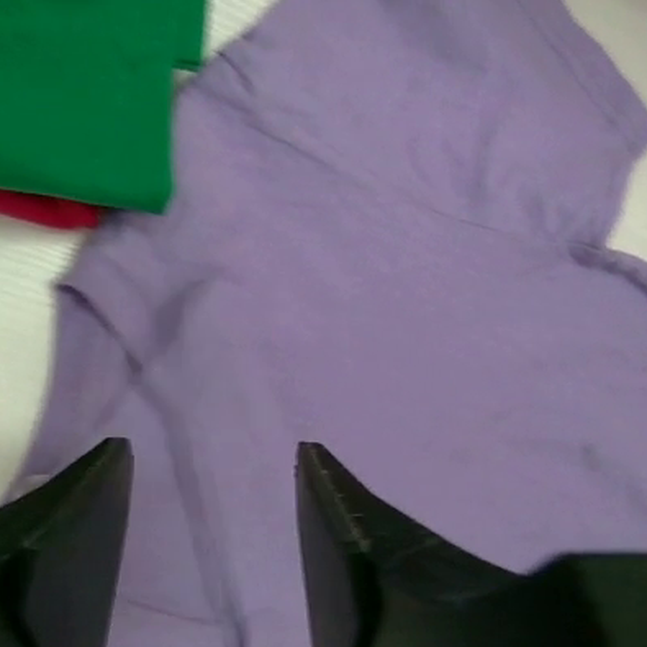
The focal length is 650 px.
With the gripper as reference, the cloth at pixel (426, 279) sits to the right.
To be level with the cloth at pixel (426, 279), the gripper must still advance 176 mm.
